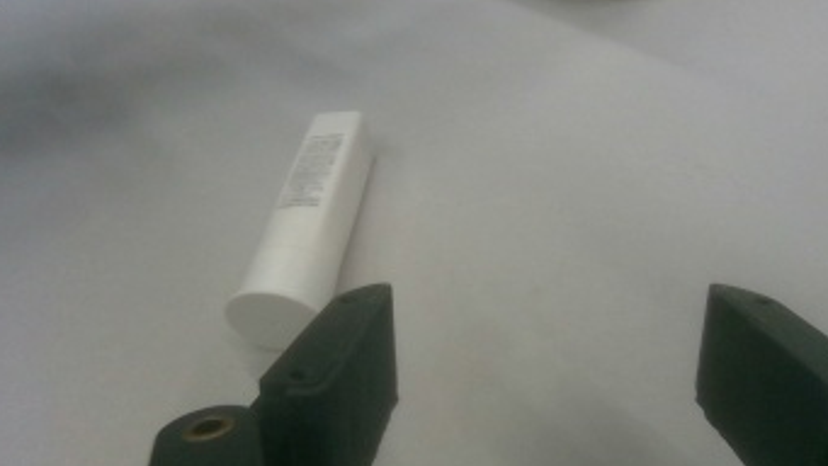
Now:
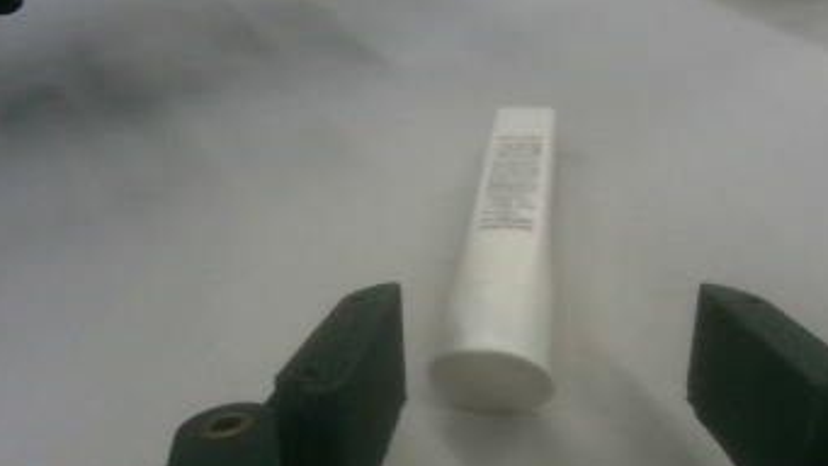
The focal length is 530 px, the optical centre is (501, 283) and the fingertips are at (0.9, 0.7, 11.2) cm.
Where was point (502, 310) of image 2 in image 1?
[283, 264]
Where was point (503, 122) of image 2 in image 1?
[317, 125]
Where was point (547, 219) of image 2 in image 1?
[338, 199]
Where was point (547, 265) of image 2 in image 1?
[333, 232]
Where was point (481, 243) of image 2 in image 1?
[278, 218]
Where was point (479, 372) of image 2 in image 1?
[268, 312]
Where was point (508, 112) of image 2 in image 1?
[323, 117]
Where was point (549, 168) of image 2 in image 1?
[345, 159]
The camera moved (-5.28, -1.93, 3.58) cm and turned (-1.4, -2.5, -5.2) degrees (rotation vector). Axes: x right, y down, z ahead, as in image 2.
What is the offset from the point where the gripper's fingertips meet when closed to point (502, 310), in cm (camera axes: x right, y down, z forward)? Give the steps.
Same point in image 1: (283, 264)
Lens distortion: small
Corrected for the turn = (283, 264) rotated by (1.4, 2.5, 5.2) degrees = (312, 233)
Parallax in x = 312 - 502 = -190 px
Pixels from centre = 312 - 501 = -189 px
Depth = (focal length * move right - pixels from centre * move ahead) / parallax = (530 * (-5.28) - (-189) * 3.58) / (-190) = (-2798.4 - (-676.62)) / (-190) = -2121.78 / (-190) = 11.2 cm
Right of the camera = (x - centre x) * depth / focal length = (502 - 501) * 11.2 / 530 = 0.0 cm
Down from the camera = (y - centre y) * depth / focal length = (310 - 283) * 11.2 / 530 = 0.6 cm
Offset = (right, down, depth) - fingertips = (0.0, 0.6, 11.2) - (0.9, 0.7, 11.2) = (-0.9, -0.1, 0.0) cm
Between the fingers? yes
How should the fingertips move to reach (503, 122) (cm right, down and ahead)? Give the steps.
Same point in image 1: (317, 125)
Lens distortion: small
Corrected for the turn = (317, 125) rotated by (1.4, 2.5, 5.2) degrees = (357, 98)
Parallax in x = 357 - 503 = -146 px
Pixels from centre = 357 - 501 = -144 px
Depth = (focal length * move right - pixels from centre * move ahead) / parallax = (530 * (-5.28) - (-144) * 3.58) / (-146) = (-2798.4 - (-515.52)) / (-146) = -2282.88 / (-146) = 15.6 cm
Right of the camera = (x - centre x) * depth / focal length = (503 - 501) * 15.6 / 530 = 0.1 cm
Down from the camera = (y - centre y) * depth / focal length = (122 - 283) * 15.6 / 530 = -4.7 cm
Offset = (right, down, depth) - fingertips = (0.1, -4.7, 15.6) - (0.9, 0.7, 11.2) = (-0.8, -5.4, 4.4) cm
Between the fingers? no
